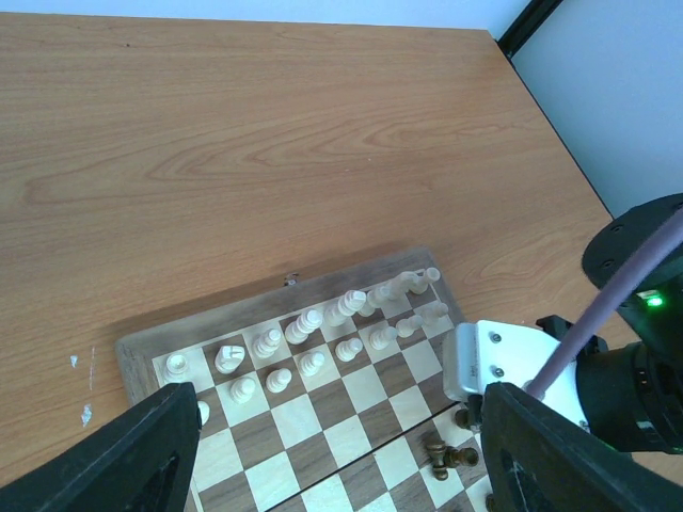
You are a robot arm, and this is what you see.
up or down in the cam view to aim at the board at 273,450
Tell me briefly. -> Shift down.
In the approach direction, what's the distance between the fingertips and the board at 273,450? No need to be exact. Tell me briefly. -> I'd say 13 cm.
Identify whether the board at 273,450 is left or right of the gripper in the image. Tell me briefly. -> Hmm, left.
